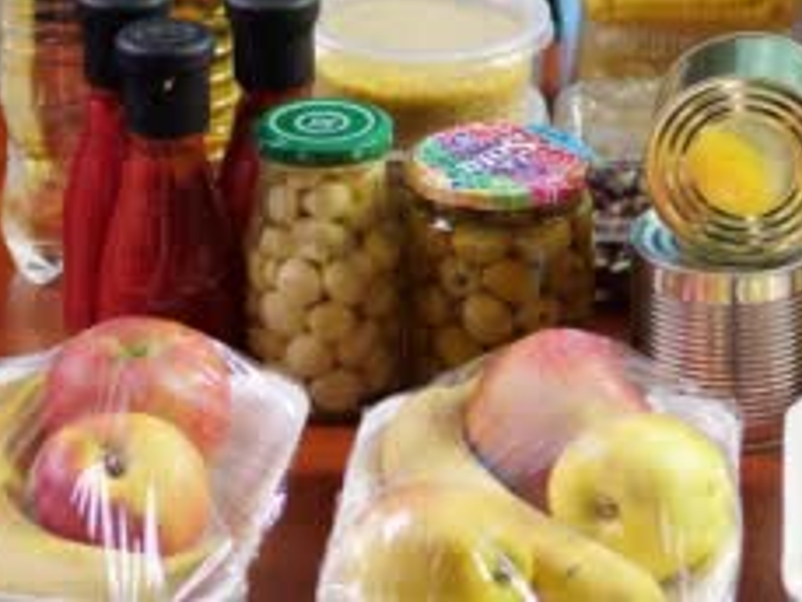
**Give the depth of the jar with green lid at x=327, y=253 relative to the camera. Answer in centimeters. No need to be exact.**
213

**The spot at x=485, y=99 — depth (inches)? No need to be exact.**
90

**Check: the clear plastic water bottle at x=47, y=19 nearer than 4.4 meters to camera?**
Yes

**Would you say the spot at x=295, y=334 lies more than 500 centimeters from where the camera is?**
No

